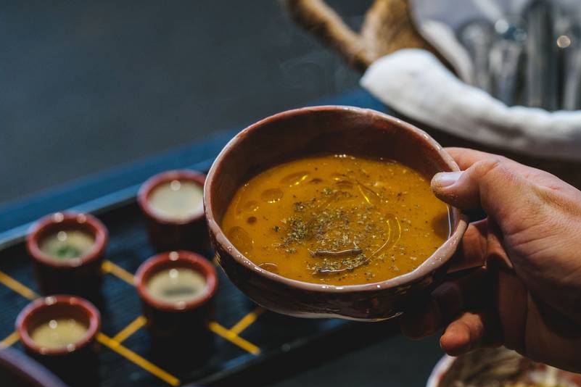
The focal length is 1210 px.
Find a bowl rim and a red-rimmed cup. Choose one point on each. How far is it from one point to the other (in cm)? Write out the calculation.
Bowl rim: at (329, 288), depth ≈ 51.1 cm
Red-rimmed cup: at (71, 352), depth ≈ 79.9 cm
Difference across the image ≈ 16.4 cm
Depth difference = 79.9 − 51.1 = 28.8 cm
Total distance = √(difference across the image² + depth difference²) = √(16.4² + 28.8²) = 33.1 cm
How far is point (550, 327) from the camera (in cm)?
63.0
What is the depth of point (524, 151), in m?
0.794
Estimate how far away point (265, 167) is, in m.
0.573
